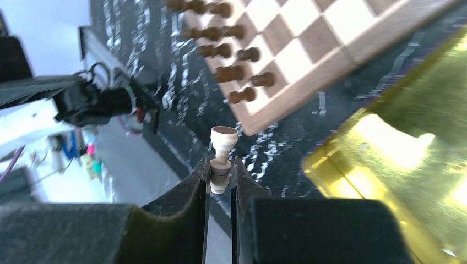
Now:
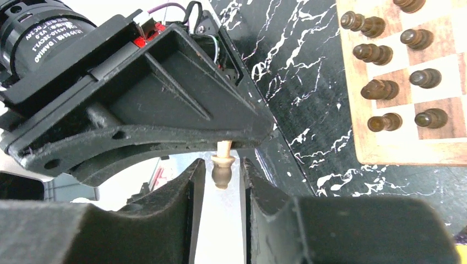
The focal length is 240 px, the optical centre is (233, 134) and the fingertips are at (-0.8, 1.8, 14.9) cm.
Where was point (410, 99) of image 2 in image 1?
[253, 73]
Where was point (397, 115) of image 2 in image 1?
[251, 87]
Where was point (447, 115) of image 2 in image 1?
[273, 74]
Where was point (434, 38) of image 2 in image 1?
[246, 28]
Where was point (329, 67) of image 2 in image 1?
[209, 75]
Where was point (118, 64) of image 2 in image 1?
out of view
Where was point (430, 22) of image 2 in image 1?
[240, 19]
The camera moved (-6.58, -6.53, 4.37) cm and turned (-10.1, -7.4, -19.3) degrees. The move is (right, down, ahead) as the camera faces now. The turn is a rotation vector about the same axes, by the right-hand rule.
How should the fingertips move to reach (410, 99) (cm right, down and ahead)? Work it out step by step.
Match in image 1: (253, 73)
Lens distortion: small
Corrected for the turn = (253, 73) rotated by (10.1, 7.4, 19.3) degrees = (315, 41)
Shift in x = 315 − 410 = -95 px
Pixels from centre = 315 − 233 = 82 px
Depth = (focal length × move right − pixels from centre × move ahead) / shift = (240 × (-6.58) − 82 × 4.37) / (-95) = (-1579.2 − 358.34) / (-95) = -1937.54 / (-95) = 20.4 cm
Right of the camera ≈ 15.2 cm
Down from the camera ≈ -3.0 cm
From the fingertips = (right, down, depth) − fingertips = (15.2, -3.0, 20.4) − (-0.8, 1.8, 14.9) = (16.0, -4.8, 5.5) cm
Is that point where the fingertips would close? no
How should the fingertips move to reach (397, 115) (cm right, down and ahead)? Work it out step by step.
Match in image 1: (251, 87)
Lens distortion: small
Corrected for the turn = (251, 87) rotated by (10.1, 7.4, 19.3) degrees = (307, 55)
Shift in x = 307 − 397 = -90 px
Pixels from centre = 307 − 233 = 74 px
Depth = (focal length × move right − pixels from centre × move ahead) / shift = (240 × (-6.58) − 74 × 4.37) / (-90) = (-1579.2 − 323.38) / (-90) = -1902.58 / (-90) = 21.1 cm
Right of the camera ≈ 14.6 cm
Down from the camera ≈ -1.7 cm
From the fingertips = (right, down, depth) − fingertips = (14.6, -1.7, 21.1) − (-0.8, 1.8, 14.9) = (15.4, -3.5, 6.2) cm
Is that point where the fingertips would close? no
